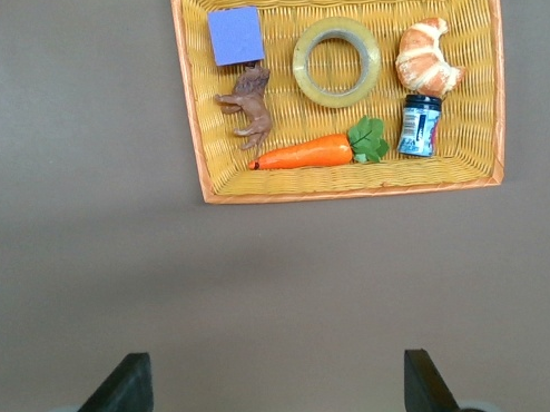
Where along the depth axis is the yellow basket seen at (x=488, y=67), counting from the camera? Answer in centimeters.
52.2 cm or so.
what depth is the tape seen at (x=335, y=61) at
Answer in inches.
Looks like 22.7 in.
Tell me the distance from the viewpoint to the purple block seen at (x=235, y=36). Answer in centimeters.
The camera is 51.7 cm from the purple block seen at (x=235, y=36).
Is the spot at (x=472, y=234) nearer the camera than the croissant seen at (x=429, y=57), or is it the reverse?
The croissant seen at (x=429, y=57) is in front.
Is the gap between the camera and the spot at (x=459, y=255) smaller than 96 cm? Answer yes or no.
yes
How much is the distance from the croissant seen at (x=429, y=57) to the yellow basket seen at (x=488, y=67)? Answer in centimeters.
I get 7.7 cm.
